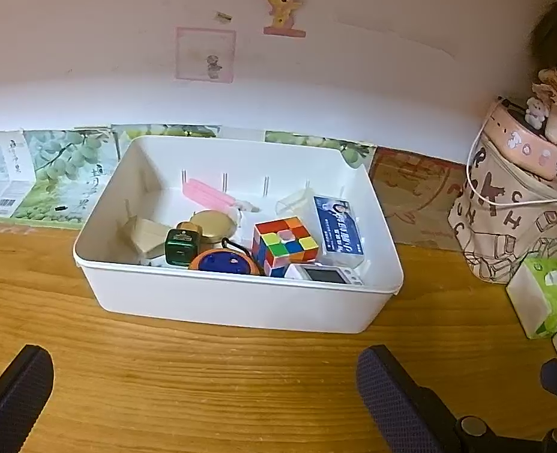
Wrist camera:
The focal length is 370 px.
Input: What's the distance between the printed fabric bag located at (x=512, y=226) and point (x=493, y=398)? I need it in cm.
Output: 20.9
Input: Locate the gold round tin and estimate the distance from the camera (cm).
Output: (x=213, y=226), 45.1cm
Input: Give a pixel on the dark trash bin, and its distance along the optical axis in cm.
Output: not in frame
